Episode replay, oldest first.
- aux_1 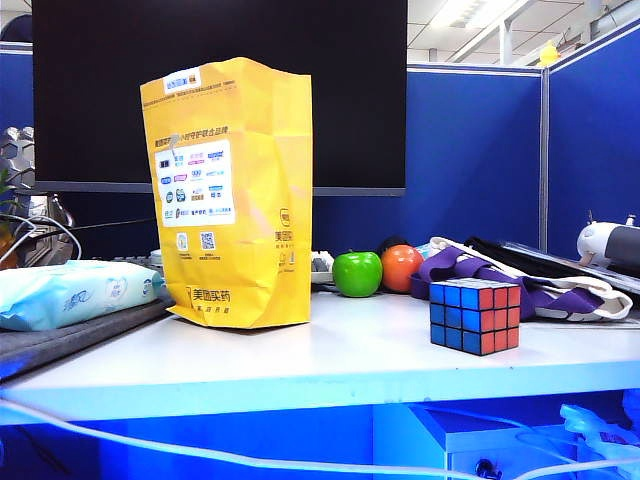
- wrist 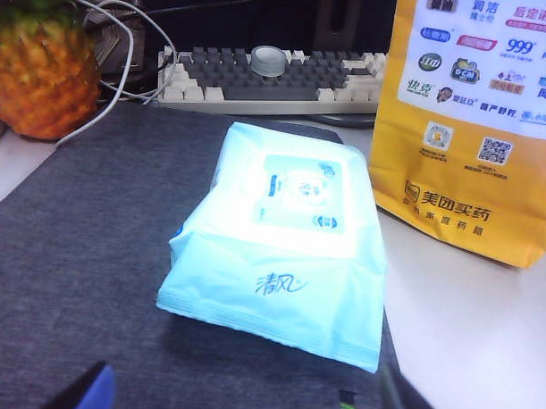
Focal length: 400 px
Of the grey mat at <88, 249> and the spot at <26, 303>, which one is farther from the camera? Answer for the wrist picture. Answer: grey mat at <88, 249>
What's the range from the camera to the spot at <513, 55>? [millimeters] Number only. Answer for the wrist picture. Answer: 248
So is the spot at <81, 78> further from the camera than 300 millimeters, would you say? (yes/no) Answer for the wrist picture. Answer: yes
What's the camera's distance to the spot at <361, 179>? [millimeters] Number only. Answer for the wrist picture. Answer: 302
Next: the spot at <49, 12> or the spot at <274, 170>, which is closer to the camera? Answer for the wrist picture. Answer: spot at <274, 170>
